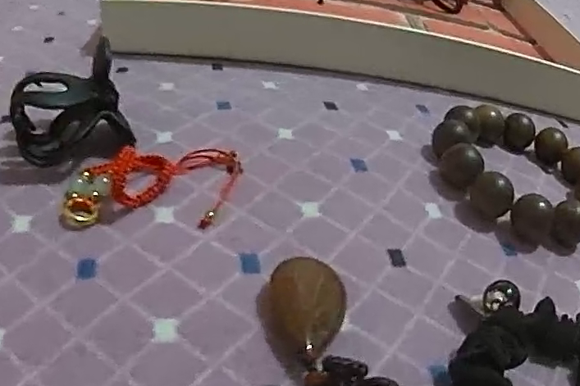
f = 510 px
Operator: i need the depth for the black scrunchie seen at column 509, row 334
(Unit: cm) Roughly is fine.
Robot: Depth: 14 cm.
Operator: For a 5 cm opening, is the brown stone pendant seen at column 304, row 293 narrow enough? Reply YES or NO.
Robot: YES
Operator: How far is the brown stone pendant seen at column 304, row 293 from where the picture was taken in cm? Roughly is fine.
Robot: It's roughly 15 cm from the lens.
